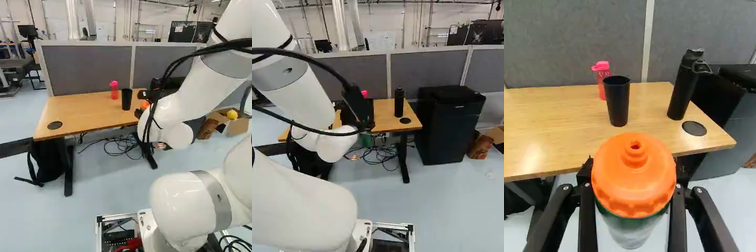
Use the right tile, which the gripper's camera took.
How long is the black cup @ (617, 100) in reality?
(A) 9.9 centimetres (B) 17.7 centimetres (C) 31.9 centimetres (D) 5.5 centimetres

(B)

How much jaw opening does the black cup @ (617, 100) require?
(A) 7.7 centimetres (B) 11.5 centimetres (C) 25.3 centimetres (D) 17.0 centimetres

(A)

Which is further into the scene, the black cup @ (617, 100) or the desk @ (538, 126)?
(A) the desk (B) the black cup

(A)

